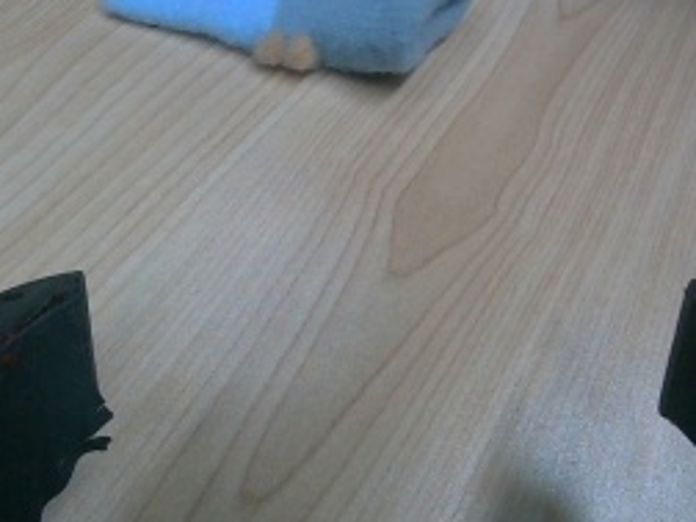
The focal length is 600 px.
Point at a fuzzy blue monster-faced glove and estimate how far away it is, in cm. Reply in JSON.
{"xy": [341, 9], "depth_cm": 17.1}
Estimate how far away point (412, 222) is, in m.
0.15
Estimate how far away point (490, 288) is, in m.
0.14
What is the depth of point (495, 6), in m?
0.21
